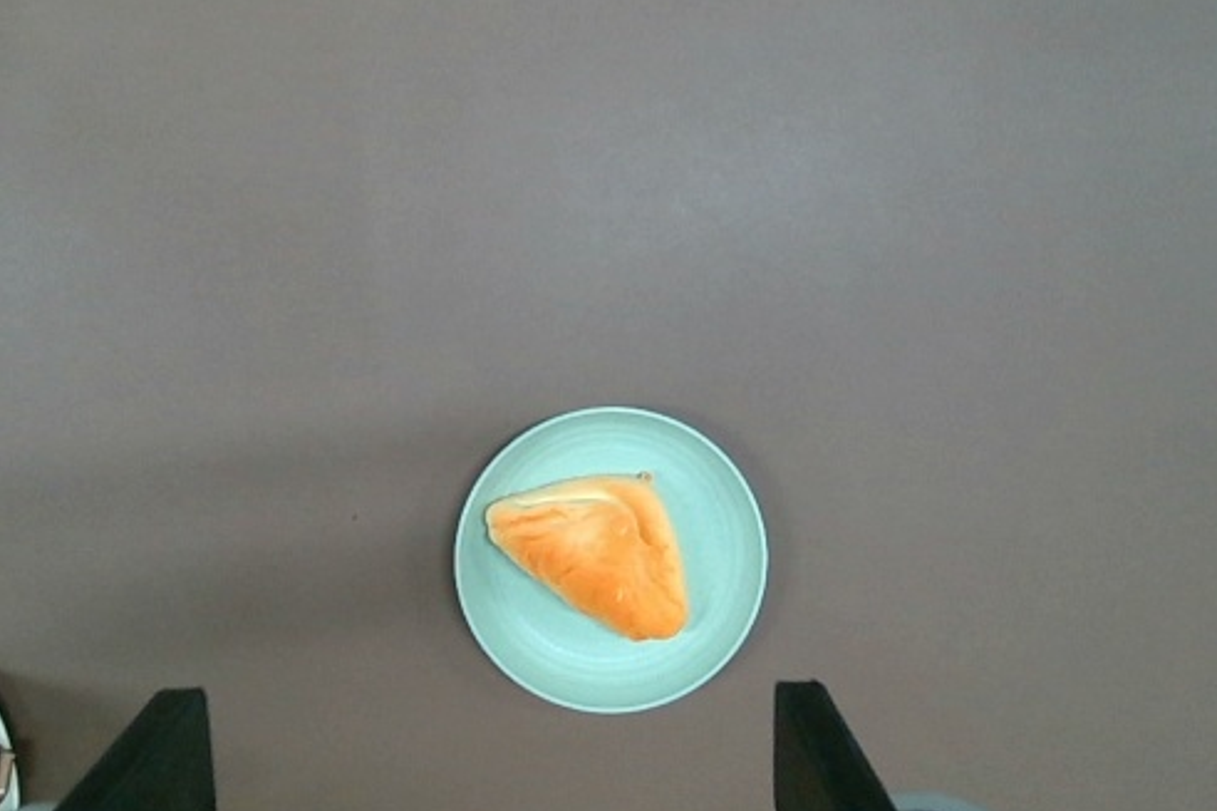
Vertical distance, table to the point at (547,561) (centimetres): 4
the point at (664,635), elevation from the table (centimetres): 2
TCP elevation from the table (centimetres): 48
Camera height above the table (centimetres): 63
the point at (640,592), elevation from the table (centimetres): 3
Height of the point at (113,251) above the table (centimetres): 0
